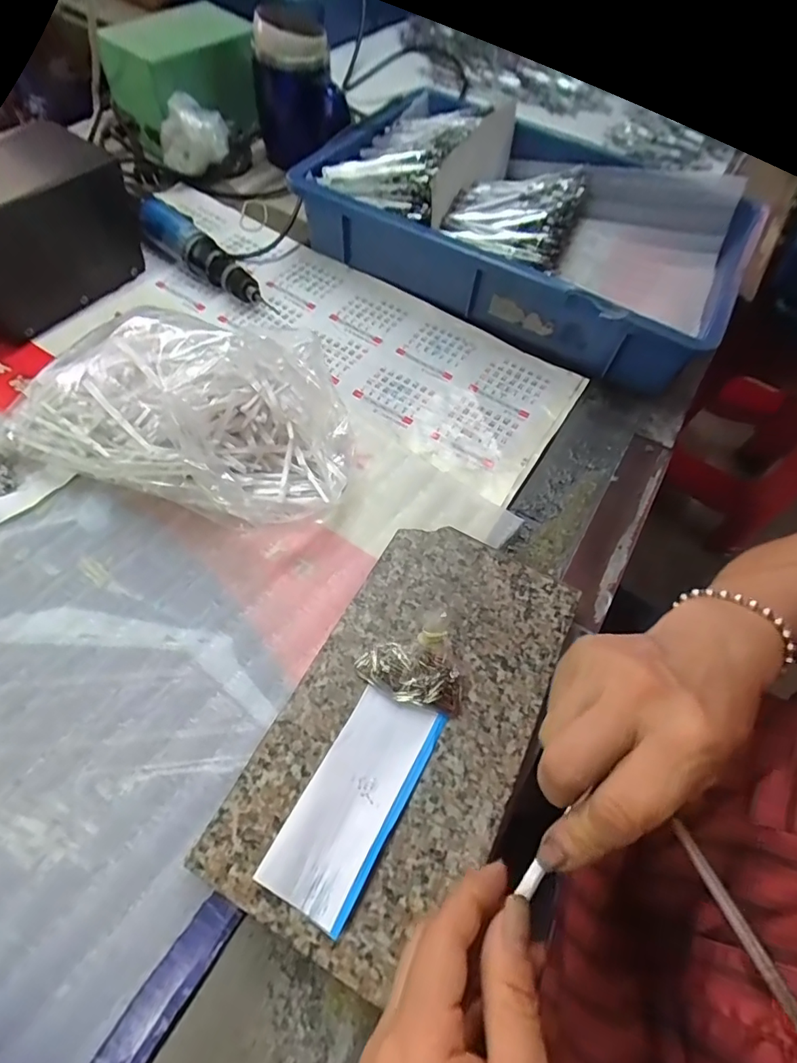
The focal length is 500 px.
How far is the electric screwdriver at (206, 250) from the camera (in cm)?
50.5
